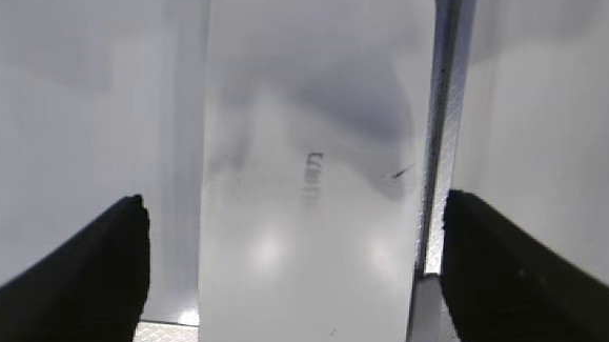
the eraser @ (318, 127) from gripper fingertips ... 3.1 centimeters
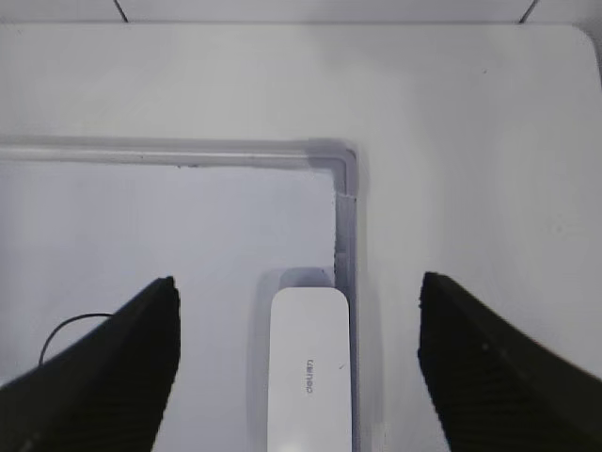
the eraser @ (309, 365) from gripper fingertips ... 28.1 centimeters
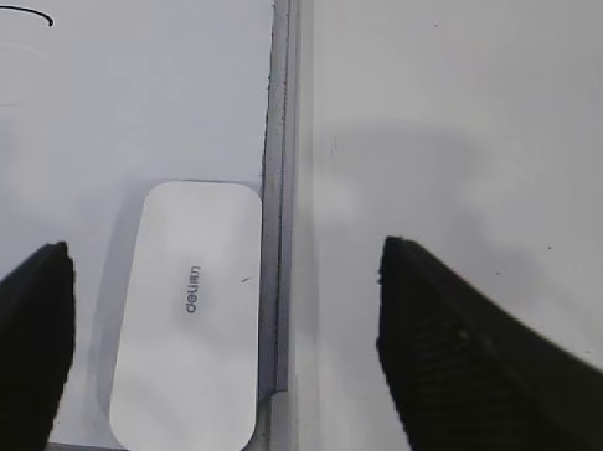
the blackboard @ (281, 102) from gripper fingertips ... 28.1 centimeters
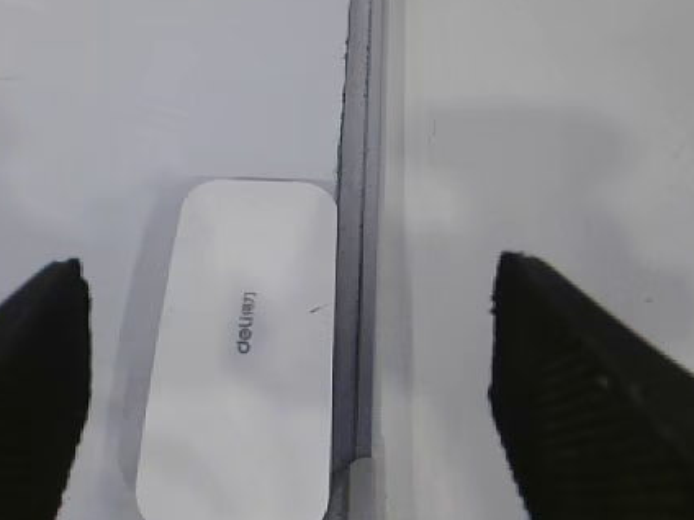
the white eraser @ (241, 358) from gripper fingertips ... 16.0 centimeters
